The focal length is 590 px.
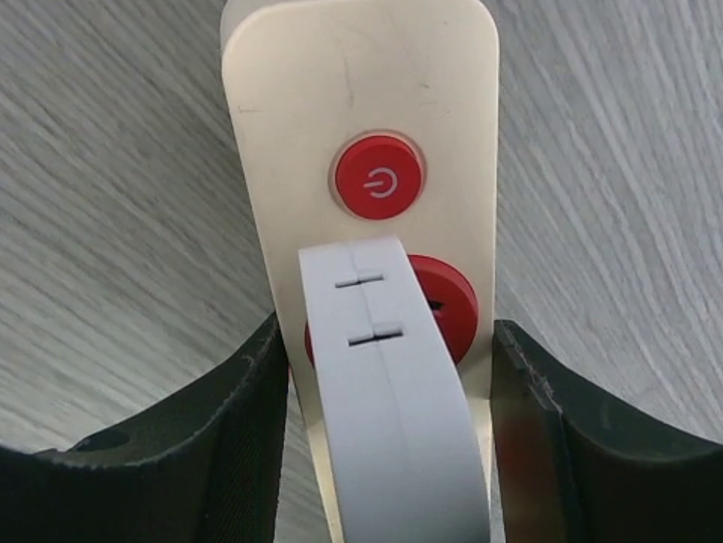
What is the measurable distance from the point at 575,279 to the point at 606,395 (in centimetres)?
8.9

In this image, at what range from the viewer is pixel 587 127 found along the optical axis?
5.84 inches

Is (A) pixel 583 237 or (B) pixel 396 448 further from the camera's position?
(A) pixel 583 237

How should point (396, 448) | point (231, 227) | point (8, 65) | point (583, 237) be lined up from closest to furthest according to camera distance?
point (396, 448)
point (8, 65)
point (231, 227)
point (583, 237)

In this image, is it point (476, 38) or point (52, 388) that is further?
point (52, 388)

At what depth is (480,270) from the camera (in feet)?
0.399

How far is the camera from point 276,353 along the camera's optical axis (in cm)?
12.3

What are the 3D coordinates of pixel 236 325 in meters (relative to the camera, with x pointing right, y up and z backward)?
(-0.031, -0.013, -0.150)

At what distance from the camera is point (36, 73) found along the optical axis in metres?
0.110

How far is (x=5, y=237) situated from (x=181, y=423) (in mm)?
66

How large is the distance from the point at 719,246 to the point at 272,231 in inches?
6.16

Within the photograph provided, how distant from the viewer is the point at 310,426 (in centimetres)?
13.5

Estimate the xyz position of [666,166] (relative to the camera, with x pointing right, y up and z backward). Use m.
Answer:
(0.088, 0.030, -0.163)

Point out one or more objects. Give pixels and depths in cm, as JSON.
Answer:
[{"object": "cream power strip", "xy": [364, 74], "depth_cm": 9.5}, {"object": "red power button", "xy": [378, 175], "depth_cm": 10.3}]

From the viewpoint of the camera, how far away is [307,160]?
0.333 feet

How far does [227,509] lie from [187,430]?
0.012m

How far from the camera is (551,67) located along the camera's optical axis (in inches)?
5.38

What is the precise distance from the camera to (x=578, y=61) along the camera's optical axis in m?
0.138
